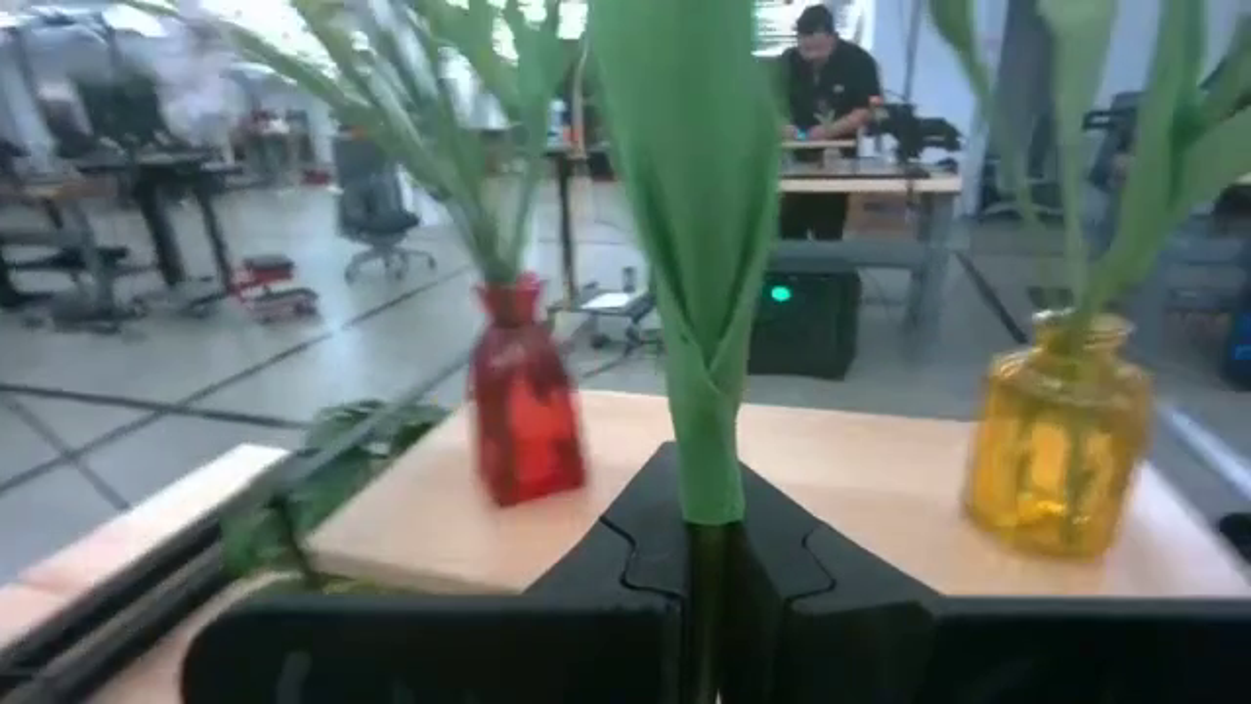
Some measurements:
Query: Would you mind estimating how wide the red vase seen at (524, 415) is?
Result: I'd say 4.9 cm.
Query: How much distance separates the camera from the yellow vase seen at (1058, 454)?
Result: Approximately 25.2 cm.
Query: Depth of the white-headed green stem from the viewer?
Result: Close to 7.8 cm.
